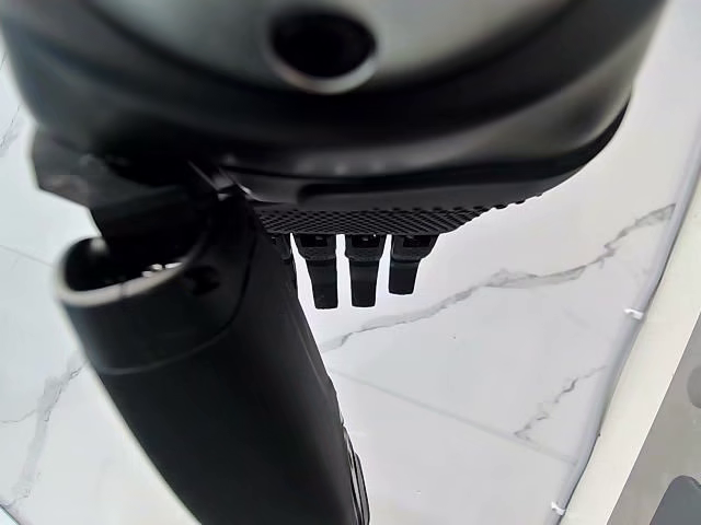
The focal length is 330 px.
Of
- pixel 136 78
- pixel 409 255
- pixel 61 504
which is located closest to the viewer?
pixel 136 78

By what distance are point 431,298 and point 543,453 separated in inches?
9.68

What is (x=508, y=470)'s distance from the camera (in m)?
0.438

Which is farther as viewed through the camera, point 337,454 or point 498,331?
point 498,331

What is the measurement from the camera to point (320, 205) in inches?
2.75

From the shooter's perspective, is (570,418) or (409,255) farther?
(570,418)

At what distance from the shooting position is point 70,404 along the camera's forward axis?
55.6 centimetres

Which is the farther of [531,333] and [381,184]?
[531,333]

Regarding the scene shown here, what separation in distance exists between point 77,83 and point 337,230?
2.48 inches

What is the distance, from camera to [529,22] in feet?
0.131

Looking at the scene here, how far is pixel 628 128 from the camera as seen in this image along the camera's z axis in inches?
14.39

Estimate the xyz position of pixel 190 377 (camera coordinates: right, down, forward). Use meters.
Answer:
(-0.025, 0.016, 0.052)

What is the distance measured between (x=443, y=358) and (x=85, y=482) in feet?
2.098

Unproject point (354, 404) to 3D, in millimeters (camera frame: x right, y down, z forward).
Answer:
(8, 188, 476)

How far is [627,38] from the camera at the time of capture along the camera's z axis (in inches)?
1.85

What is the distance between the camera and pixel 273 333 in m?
0.060

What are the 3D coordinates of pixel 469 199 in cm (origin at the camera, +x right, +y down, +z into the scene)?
(2.6, -1.6, 7.1)

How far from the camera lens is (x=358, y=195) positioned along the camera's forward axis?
65 millimetres

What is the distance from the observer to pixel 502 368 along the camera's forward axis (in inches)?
17.13

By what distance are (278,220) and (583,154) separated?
0.070m

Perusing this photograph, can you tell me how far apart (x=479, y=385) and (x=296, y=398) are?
0.440m

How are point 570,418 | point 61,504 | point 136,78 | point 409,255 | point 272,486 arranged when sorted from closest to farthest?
1. point 136,78
2. point 272,486
3. point 409,255
4. point 570,418
5. point 61,504

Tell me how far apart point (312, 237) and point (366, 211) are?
0.070 m
